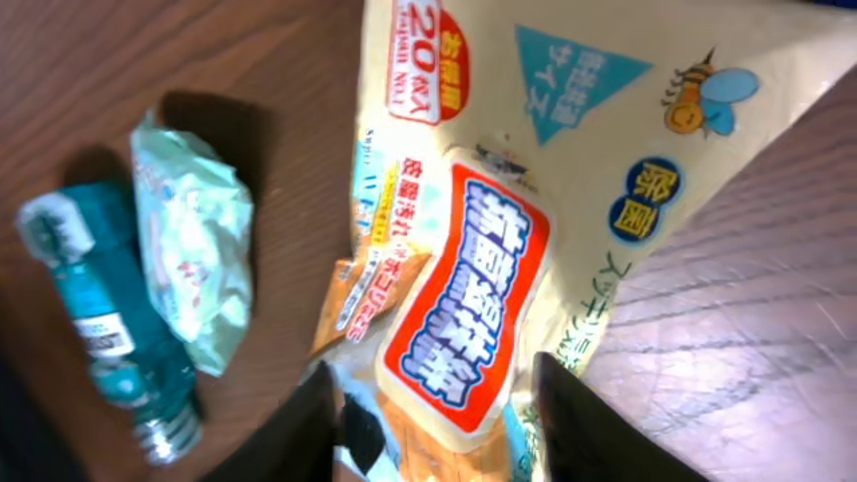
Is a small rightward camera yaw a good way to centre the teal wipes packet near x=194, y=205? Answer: No.
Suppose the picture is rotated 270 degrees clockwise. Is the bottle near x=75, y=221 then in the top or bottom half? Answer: Bottom.
